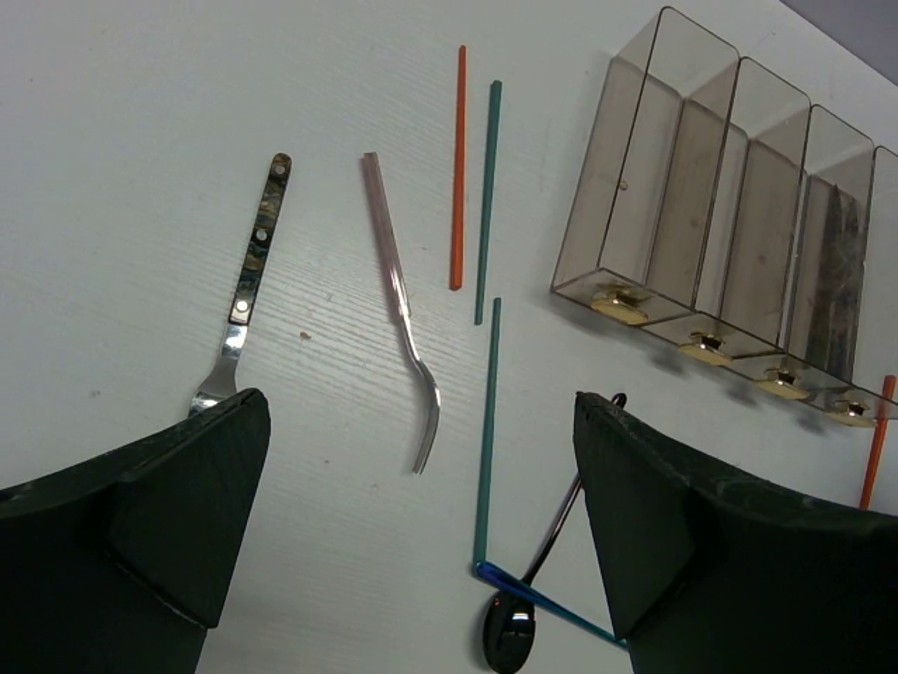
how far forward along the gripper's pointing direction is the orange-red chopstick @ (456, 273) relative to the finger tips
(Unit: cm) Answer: Approx. 20 cm.
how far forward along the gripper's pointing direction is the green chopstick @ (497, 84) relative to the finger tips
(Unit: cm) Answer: Approx. 33 cm.
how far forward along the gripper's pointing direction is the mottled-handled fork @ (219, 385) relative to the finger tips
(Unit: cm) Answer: Approx. 10 cm.
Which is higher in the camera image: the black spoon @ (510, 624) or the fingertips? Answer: In the camera image, the fingertips appear higher than the black spoon @ (510, 624).
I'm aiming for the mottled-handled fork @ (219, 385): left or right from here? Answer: Left, I think.
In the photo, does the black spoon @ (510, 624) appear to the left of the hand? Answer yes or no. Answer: no
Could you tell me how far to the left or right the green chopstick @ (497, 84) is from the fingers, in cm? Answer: Maybe 5 cm right.
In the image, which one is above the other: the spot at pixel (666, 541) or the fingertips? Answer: The fingertips appear above the spot at pixel (666, 541) in the image.
